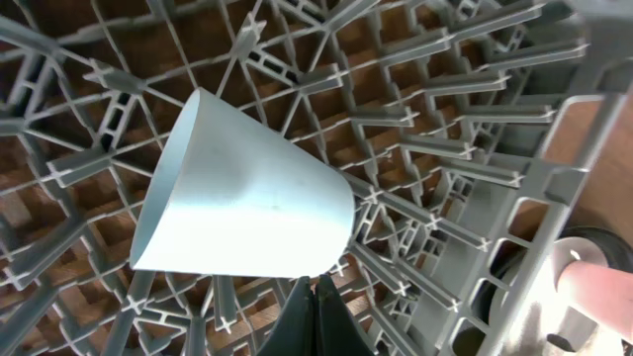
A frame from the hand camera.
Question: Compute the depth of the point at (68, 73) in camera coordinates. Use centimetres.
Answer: 21.0 centimetres

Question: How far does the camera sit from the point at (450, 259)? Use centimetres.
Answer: 31.7 centimetres

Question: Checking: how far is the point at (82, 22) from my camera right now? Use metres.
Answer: 0.209 metres

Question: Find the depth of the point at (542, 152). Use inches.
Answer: 11.2 inches

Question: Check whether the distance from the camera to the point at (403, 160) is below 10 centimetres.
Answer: no

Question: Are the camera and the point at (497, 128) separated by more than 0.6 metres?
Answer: no

